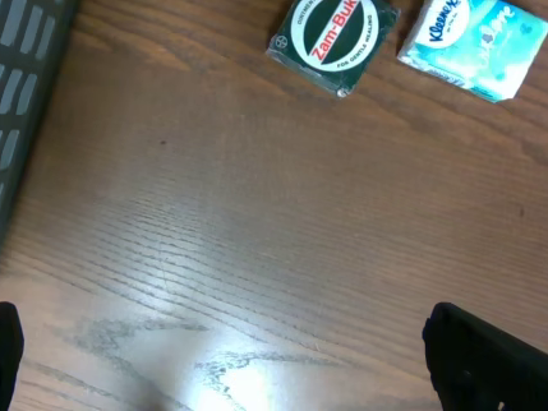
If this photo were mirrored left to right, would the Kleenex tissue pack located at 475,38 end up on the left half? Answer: Yes
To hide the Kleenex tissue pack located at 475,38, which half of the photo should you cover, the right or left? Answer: Right
